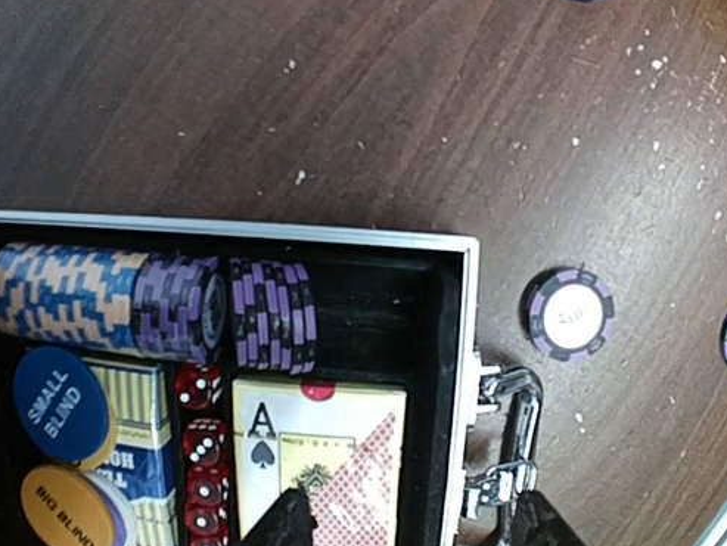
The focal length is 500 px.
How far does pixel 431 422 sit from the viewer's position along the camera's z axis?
168 mm

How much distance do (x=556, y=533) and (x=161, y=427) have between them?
0.529ft

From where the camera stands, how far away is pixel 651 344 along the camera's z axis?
202 mm

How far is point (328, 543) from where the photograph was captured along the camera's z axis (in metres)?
0.185

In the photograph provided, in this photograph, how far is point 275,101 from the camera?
0.641ft

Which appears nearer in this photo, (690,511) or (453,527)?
(453,527)

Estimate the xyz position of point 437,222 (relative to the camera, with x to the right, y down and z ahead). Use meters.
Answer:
(0.030, -0.021, 0.199)

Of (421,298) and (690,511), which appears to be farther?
(690,511)

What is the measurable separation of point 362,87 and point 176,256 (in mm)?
99

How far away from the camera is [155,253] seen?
0.170 m

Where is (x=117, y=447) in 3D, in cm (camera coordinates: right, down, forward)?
(-10.3, 7.2, 18.2)

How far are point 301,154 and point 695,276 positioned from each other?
189mm

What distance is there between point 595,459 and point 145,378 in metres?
0.202

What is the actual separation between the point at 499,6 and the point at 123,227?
0.586ft

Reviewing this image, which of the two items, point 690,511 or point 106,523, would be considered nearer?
point 106,523

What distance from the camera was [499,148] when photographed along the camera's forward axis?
0.642ft

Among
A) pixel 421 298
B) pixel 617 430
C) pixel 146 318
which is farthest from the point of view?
pixel 617 430

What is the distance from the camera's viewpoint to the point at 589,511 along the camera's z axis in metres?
0.210

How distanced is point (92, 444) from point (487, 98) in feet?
0.710

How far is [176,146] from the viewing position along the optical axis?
198 mm

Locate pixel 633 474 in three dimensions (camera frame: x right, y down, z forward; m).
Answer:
(0.132, 0.102, 0.208)

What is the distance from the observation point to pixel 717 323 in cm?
20.1

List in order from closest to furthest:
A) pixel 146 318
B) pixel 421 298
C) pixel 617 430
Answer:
pixel 146 318
pixel 421 298
pixel 617 430
